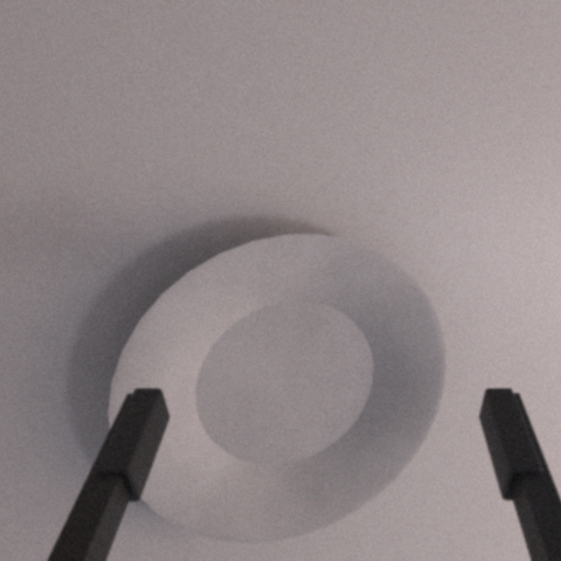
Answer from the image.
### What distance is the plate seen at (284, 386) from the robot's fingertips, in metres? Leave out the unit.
0.104

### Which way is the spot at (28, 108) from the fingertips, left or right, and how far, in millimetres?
103 to the left

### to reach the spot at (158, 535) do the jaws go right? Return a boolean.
False

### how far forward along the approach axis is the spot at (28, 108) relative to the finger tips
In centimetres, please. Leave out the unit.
8.4

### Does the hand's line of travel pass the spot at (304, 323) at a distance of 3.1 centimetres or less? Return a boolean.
False

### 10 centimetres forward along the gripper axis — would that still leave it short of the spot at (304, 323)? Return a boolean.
False

